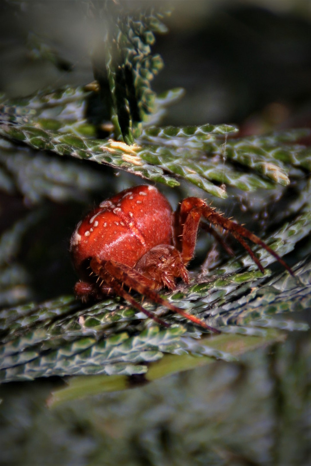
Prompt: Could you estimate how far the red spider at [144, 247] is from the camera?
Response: 4.0 centimetres

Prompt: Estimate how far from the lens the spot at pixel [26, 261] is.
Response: 4.7 centimetres

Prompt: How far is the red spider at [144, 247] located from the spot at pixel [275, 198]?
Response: 1.4 centimetres

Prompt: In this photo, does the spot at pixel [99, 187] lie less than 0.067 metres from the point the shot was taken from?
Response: yes

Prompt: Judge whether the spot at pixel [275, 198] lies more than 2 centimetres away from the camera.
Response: yes

